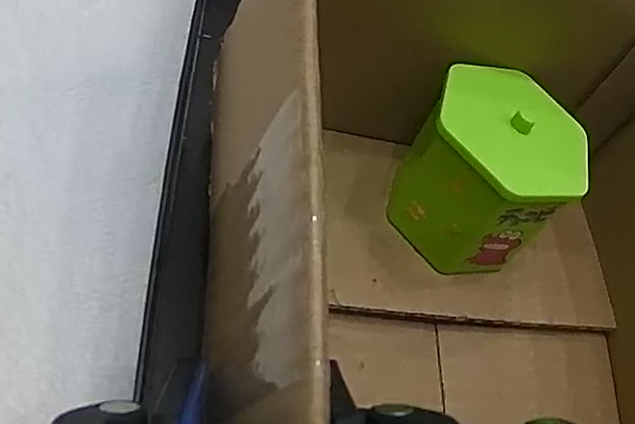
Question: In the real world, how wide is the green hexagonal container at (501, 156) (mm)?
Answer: Around 65 mm

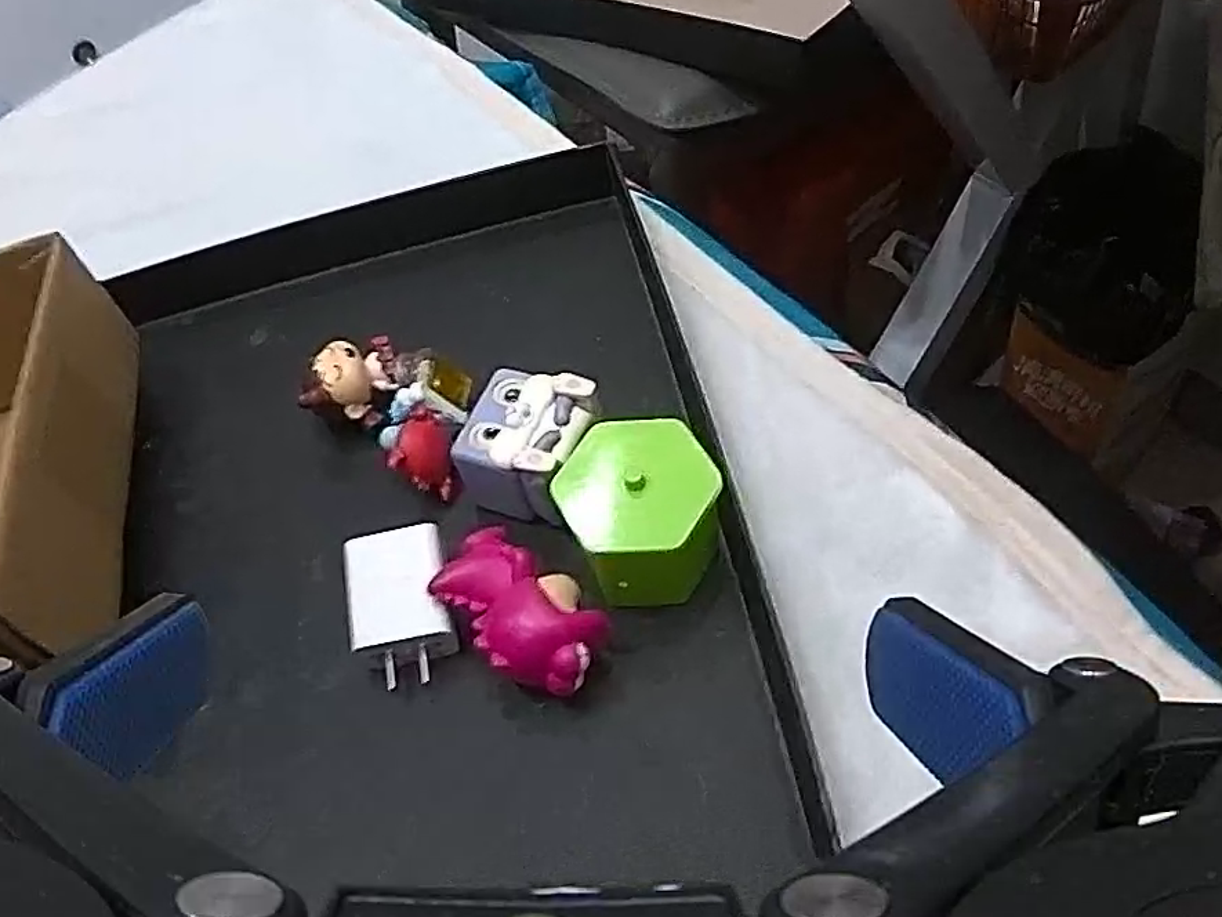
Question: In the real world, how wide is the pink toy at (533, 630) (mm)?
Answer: Around 35 mm

